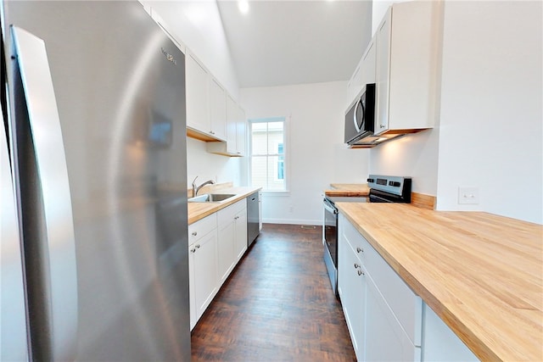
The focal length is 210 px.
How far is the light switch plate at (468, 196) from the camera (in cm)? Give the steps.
Edges: (457, 195), (478, 195)
True span ≈ 12.8 cm
Span in pixels = 478 - 457 = 21 px
Distance from the camera = focal length × true span / span in pixels = 210 × 12.8 / 21 = 128.0 cm
